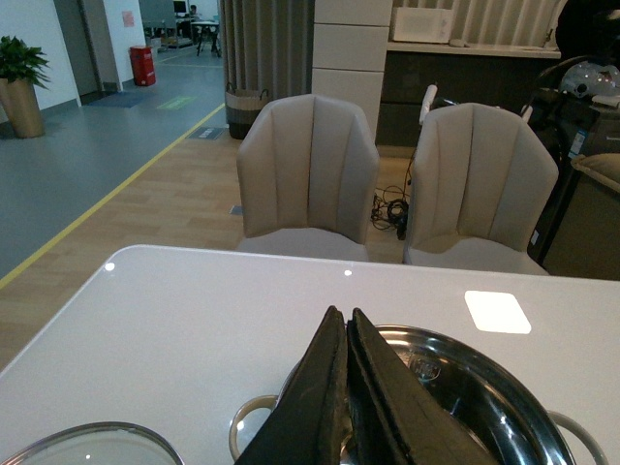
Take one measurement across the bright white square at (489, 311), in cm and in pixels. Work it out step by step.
Actual size ≈ 9.4 cm
Edge pixels: (470, 310), (524, 314)
Apparent size = √((524 − 470)² + (314 − 310)²) = 54 px
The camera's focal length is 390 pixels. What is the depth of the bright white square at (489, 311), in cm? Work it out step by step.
Distance from the camera = focal length × actual size / apparent size = 390 × 9.4 / 54 = 67.9 cm
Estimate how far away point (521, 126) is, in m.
1.277
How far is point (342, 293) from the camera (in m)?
0.696
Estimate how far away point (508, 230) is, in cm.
137.5
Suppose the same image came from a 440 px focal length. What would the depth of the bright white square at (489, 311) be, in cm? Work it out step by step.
Distance from the camera = focal length × actual size / apparent size = 440 × 9.4 / 54 = 76.6 cm
